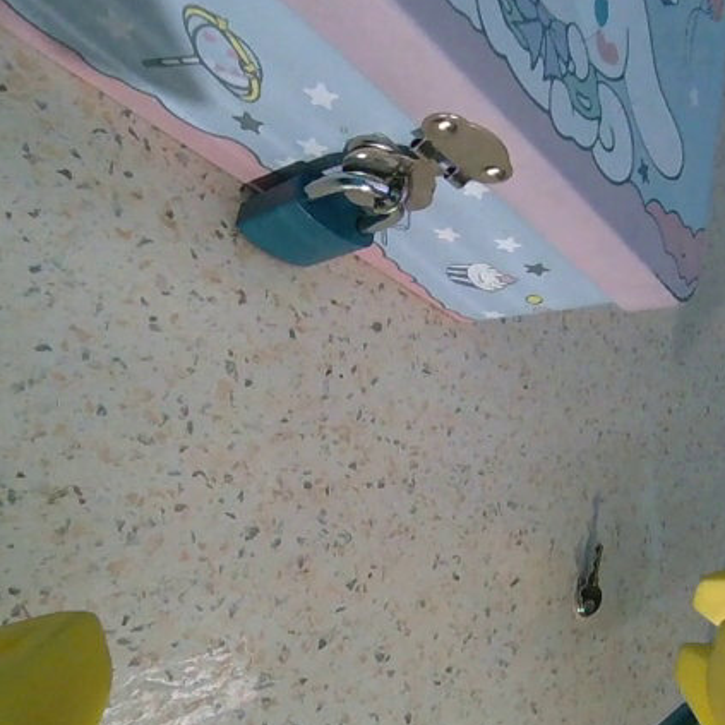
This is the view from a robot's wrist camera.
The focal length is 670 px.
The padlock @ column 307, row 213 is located 98 millimetres from the end effector's fingertips.
